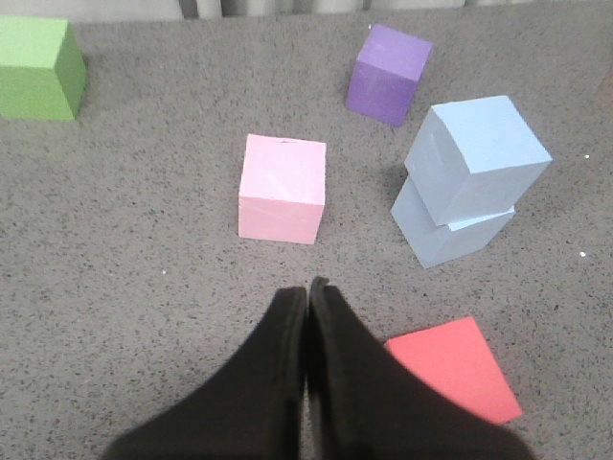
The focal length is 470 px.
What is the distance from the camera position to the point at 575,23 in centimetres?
61.2

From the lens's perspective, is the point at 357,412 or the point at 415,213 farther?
the point at 415,213

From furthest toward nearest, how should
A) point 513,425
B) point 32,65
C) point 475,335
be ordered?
point 32,65
point 513,425
point 475,335

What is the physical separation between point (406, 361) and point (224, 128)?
0.270 meters

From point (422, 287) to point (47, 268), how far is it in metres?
0.284

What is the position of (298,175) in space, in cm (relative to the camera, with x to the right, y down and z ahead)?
(-0.7, -2.4, 34.6)

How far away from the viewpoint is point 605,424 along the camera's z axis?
0.332 meters

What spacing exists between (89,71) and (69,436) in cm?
33.0

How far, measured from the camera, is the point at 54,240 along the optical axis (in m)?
0.360

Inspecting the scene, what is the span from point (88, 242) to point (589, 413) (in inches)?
15.25

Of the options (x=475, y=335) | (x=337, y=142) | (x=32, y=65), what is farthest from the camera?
(x=337, y=142)

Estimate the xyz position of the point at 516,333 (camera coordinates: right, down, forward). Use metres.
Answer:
(0.160, 0.096, 0.362)

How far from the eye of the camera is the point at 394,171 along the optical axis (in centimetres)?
43.8

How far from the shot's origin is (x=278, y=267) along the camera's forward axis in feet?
1.211

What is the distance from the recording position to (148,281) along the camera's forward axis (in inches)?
13.81

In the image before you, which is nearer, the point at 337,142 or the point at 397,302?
the point at 397,302

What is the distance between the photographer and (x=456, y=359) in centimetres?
28.4

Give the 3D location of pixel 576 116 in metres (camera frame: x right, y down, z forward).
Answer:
(0.291, -0.100, 0.513)

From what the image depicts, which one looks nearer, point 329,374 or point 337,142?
point 329,374

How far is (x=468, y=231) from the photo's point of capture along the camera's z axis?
34.8cm

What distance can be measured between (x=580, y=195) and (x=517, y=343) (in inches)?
6.97

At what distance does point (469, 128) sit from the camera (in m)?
0.305
